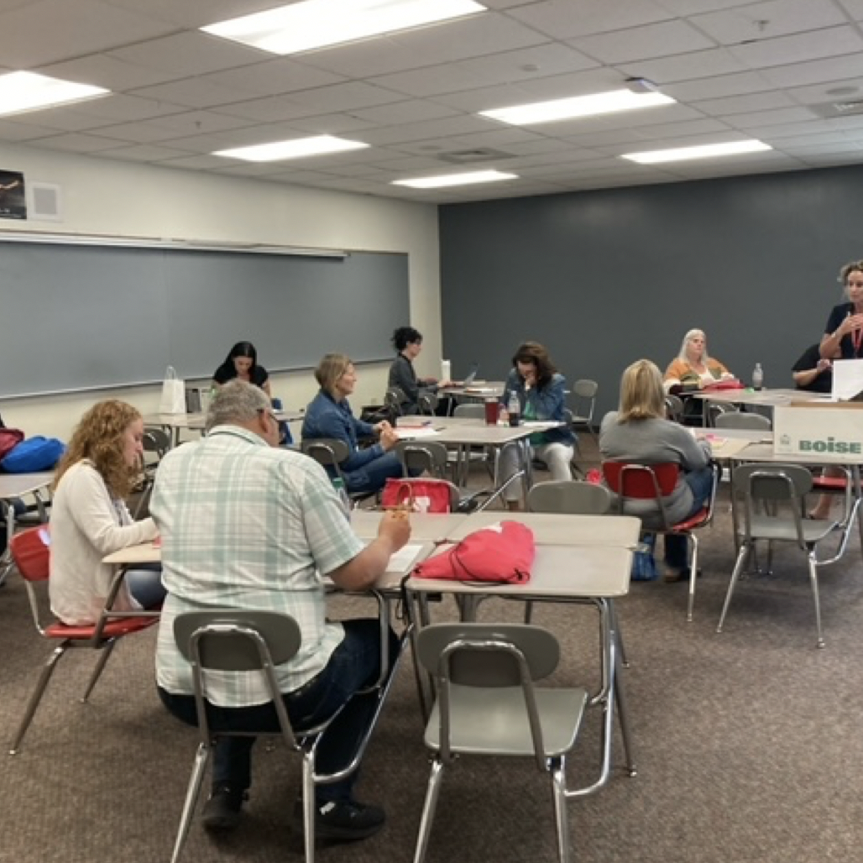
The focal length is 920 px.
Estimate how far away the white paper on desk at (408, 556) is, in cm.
267.2
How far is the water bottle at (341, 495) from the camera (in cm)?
319.3
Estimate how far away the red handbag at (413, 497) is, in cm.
341.2
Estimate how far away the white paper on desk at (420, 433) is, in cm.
553.9
